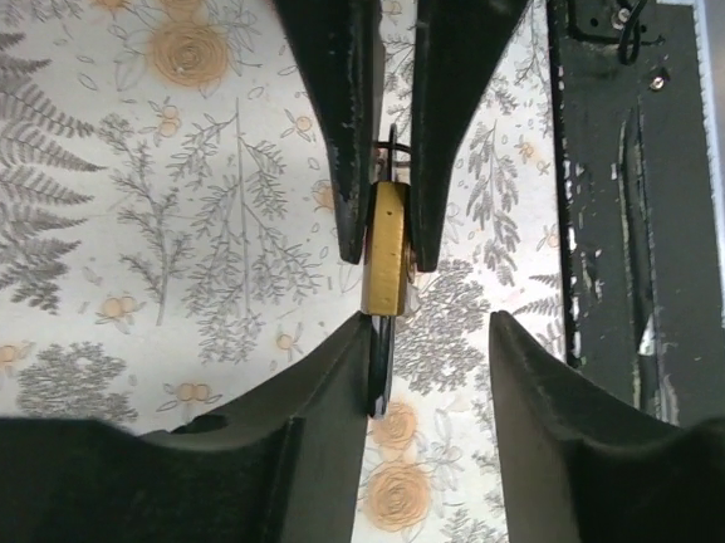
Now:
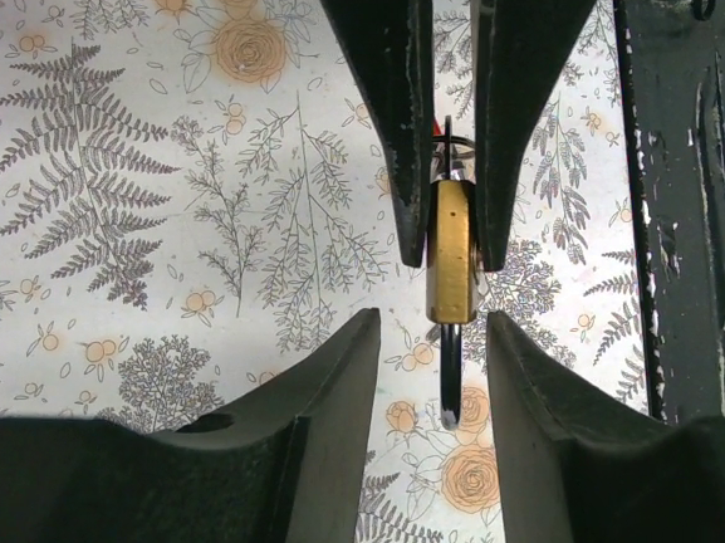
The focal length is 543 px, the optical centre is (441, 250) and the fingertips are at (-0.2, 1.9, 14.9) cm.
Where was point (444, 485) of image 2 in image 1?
[366, 503]
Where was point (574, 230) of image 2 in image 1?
[504, 252]
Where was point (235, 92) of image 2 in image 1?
[171, 94]
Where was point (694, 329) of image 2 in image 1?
[612, 352]
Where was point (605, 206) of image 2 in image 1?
[533, 231]
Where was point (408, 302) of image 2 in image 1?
[339, 315]
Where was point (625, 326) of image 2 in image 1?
[548, 346]
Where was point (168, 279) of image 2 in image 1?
[84, 283]
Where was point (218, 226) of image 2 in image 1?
[143, 230]
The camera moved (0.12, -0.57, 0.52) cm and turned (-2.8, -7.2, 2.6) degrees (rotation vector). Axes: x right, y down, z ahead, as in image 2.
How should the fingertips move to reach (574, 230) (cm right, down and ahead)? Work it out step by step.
In image 1: (504, 252)
Lens distortion: small
Without the rotation = (504, 252) rotated by (2.8, 7.2, -2.6) degrees = (574, 221)
Disparity in y = 221 − 230 = -9 px, too small to triangulate
Estimated depth ≈ 34.1 cm
Right of the camera = (x − centre x) × depth / focal length = (574 − 441) × 34.1 / 543 = 8.4 cm
Down from the camera = (y − centre y) × depth / focal length = (230 − 250) × 34.1 / 543 = -1.3 cm
From the fingertips = (right, down, depth) − fingertips = (8.4, -1.3, 34.1) − (-0.2, 1.9, 14.9) = (8.6, -3.2, 19.2) cm
Between the fingers? no
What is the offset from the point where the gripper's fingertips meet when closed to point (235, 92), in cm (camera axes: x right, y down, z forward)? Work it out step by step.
In image 1: (171, 94)
Lens distortion: small
Without the rotation = (171, 94) rotated by (2.8, 7.2, -2.6) degrees = (241, 84)
Disparity in y = 84 − 92 = -8 px, too small to triangulate
Estimated depth ≈ 32.2 cm
Right of the camera ≈ -12.3 cm
Down from the camera ≈ -9.5 cm
From the fingertips = (right, down, depth) − fingertips = (-12.3, -9.5, 32.2) − (-0.2, 1.9, 14.9) = (-12.1, -11.4, 17.3) cm
Between the fingers? no
